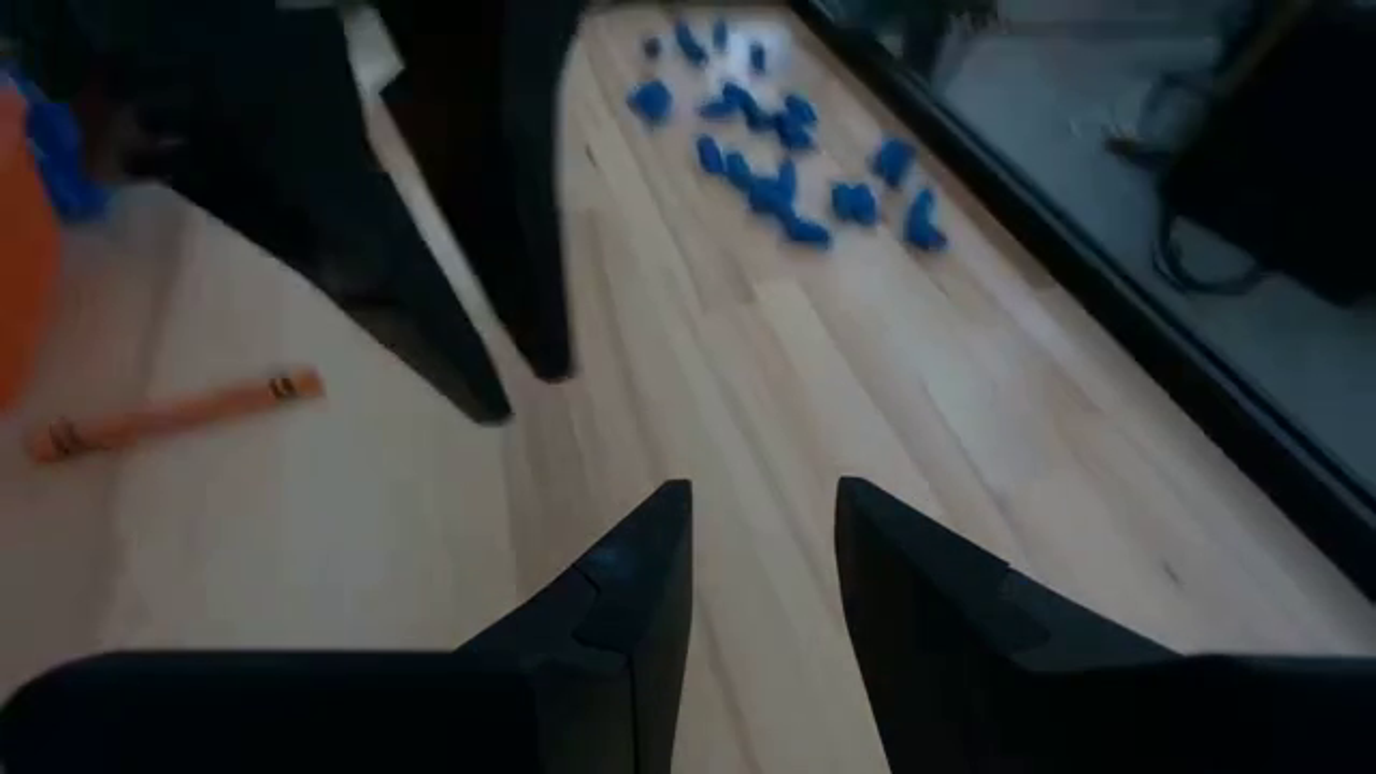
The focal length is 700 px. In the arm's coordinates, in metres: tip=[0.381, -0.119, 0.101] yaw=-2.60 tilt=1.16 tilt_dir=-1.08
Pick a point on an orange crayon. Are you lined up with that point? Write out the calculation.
Orange crayon: pixel (65, 439)
Going straight down, the gripper lands at: (684, 742)
Gap right in the picture ≈ -0.198 m
Gap up in the picture ≈ 0.077 m
Picture right, in the arm's axes = (cos(yaw), sin(yaw)) = (cos(-2.60), sin(-2.60)) = (-0.857, -0.516)
Picture up, in the arm's axes = (-sin(yaw), cos(yaw)) = (0.516, -0.857)
Move = gap right * picture right + gap up * picture up = -0.198 * (-0.857, -0.516) + 0.077 * (0.516, -0.857) = (0.209, 0.036) m
Goal = tip + move = (0.381, -0.119) + (0.209, 0.036) = (0.590, -0.083) m
Length of the move = sqrt(0.209^2 + 0.036^2) = 0.212 m
Lined up (within 0.02 m)? 0.212 >= 0.02, so no
